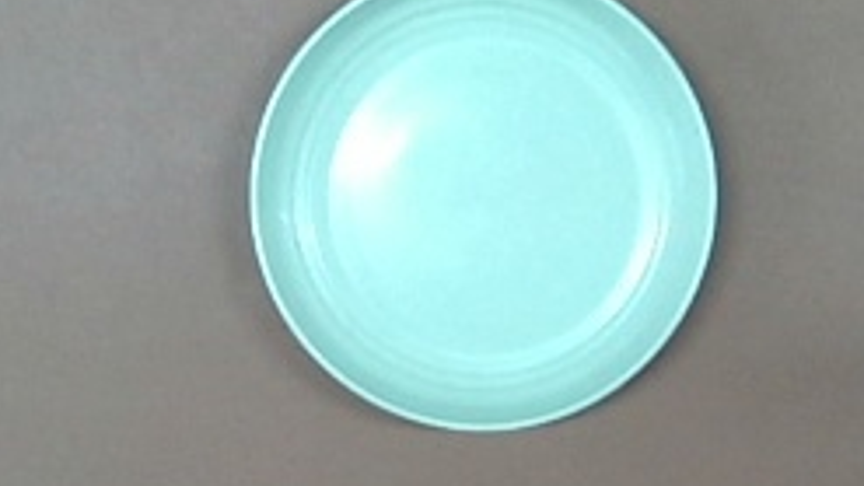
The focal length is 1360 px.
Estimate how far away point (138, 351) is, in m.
0.616
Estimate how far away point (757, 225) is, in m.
0.608
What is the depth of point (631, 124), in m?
0.592
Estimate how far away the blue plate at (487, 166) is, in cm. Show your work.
Actual size ≈ 19.9 cm
Edge pixels: (253, 195), (715, 195)
Size in pixels = 715 − 253 = 462 px
Depth = focal length × actual size ÷ size in pixels = 1360 × 19.9 ÷ 462 = 58.6 cm
